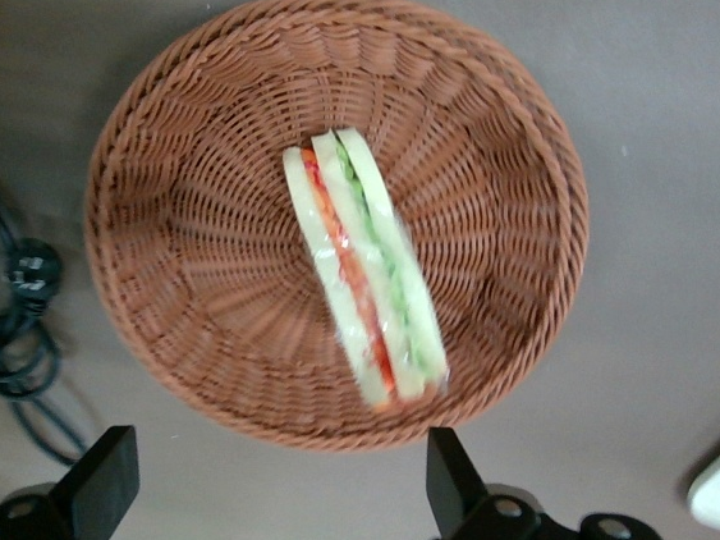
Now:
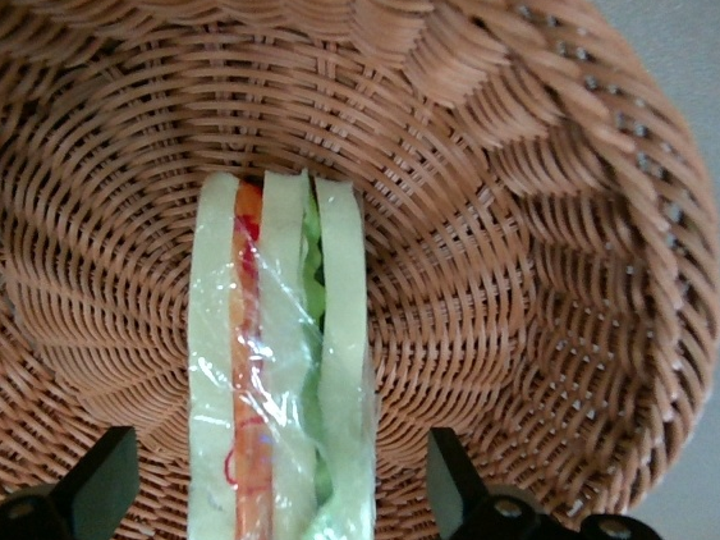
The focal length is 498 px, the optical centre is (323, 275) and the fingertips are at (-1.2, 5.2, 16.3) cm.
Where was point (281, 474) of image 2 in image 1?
[368, 270]
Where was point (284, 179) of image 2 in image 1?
[321, 137]
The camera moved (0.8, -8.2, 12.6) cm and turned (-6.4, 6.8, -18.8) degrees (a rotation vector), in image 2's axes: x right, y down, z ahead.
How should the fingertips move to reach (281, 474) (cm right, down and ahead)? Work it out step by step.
Match in image 1: (368, 270)
Lens distortion: small
Corrected for the turn = (368, 270) rotated by (6.4, -6.8, 18.8) degrees = (318, 220)
Parallax in y = 220 - 474 = -254 px
Pixels from centre = 220 - 275 = -55 px
Depth = (focal length × move down - pixels from centre × move ahead) / parallax = (498 × (-8.2) - (-55) × 12.6) / (-254) = (-4083.6 - (-693)) / (-254) = -3390.6 / (-254) = 13.3 cm
Right of the camera = (x - centre x) × depth / focal length = (281 - 323) × 13.3 / 498 = -1.1 cm
Down from the camera = (y - centre y) × depth / focal length = (474 - 275) × 13.3 / 498 = 5.3 cm
From the fingertips = (right, down, depth) - fingertips = (-1.1, 5.3, 13.3) - (-1.2, 5.2, 16.3) = (0.1, 0.1, -3.0) cm
If I closed now, would that point be between the fingertips? maybe
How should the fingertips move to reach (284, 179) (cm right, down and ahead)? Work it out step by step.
Match in image 1: (321, 137)
Lens distortion: small
Corrected for the turn = (321, 137) rotated by (6.4, -6.8, 18.8) degrees = (317, 73)
Parallax in y = 73 - 179 = -106 px
Pixels from centre = 73 - 275 = -202 px
Depth = (focal length × move down - pixels from centre × move ahead) / parallax = (498 × (-8.2) - (-202) × 12.6) / (-106) = (-4083.6 - (-2545.2)) / (-106) = -1538.4 / (-106) = 14.5 cm
Right of the camera = (x - centre x) × depth / focal length = (284 - 323) × 14.5 / 498 = -1.1 cm
Down from the camera = (y - centre y) × depth / focal length = (179 - 275) × 14.5 / 498 = -2.8 cm
From the fingertips = (right, down, depth) - fingertips = (-1.1, -2.8, 14.5) - (-1.2, 5.2, 16.3) = (0.1, -8.0, -1.8) cm
If I closed now, would that point be between the fingertips? no
